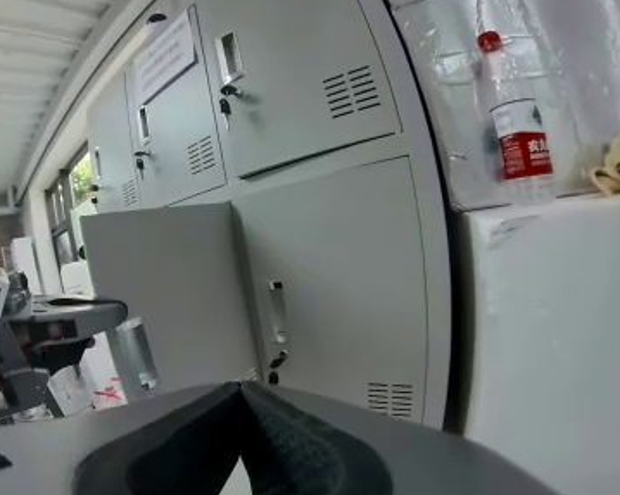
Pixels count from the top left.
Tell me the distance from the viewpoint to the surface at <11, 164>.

~78.0 inches

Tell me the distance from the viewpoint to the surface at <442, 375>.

~13.6 inches

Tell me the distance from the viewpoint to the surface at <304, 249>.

~15.7 inches

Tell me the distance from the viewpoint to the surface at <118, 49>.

~44.8 inches

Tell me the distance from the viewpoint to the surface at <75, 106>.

~57.2 inches

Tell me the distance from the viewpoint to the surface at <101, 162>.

~24.5 inches

